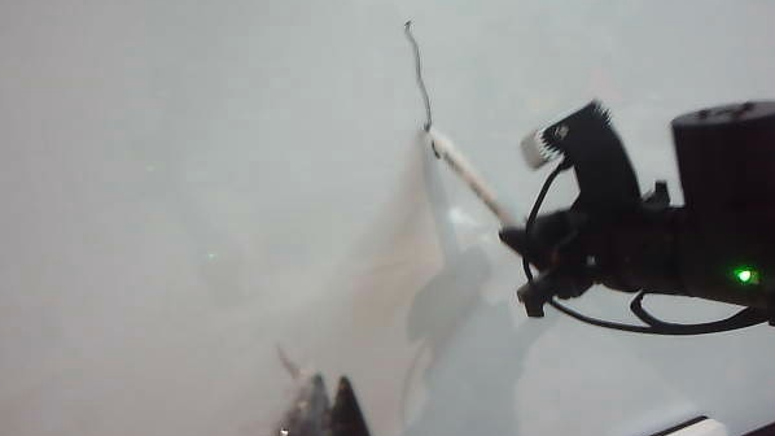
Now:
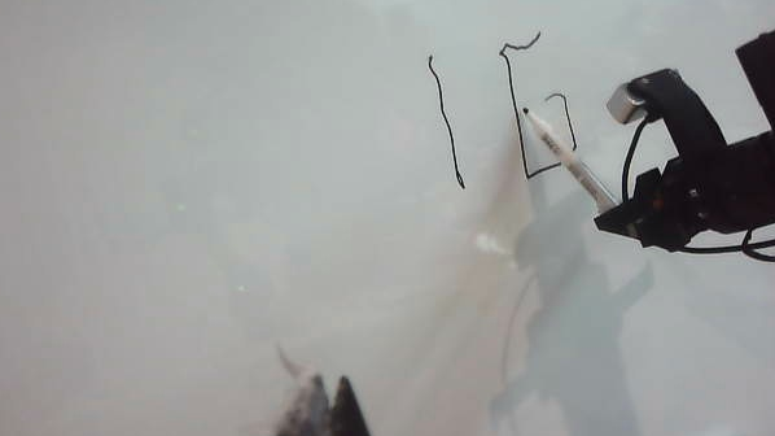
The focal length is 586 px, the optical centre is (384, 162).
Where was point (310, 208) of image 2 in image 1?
[280, 174]
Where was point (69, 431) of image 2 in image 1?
[23, 396]
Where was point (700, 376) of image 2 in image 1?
[665, 352]
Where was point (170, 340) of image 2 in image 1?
[131, 306]
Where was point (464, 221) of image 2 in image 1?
[438, 192]
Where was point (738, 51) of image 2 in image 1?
moved
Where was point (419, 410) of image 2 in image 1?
[386, 381]
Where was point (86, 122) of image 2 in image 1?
[42, 75]
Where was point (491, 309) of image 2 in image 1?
[462, 281]
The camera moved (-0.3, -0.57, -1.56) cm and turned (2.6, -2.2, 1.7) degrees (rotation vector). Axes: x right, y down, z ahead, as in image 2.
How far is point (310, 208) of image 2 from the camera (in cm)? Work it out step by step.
Match in image 1: (280, 174)
Lens distortion: small
With the camera's turn undone = (280, 174) rotated by (-2.6, 2.2, -1.7) degrees = (304, 203)
Shift in x = 304 - 310 = -6 px, too small to triangulate
Depth ~ 53.0 cm
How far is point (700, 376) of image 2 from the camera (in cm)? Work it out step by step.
Match in image 1: (665, 352)
Lens distortion: small
With the camera's turn undone = (665, 352) rotated by (-2.6, 2.2, -1.7) degrees = (704, 377)
Shift in x = 704 - 700 = 4 px, too small to triangulate
Depth ~ 63.6 cm
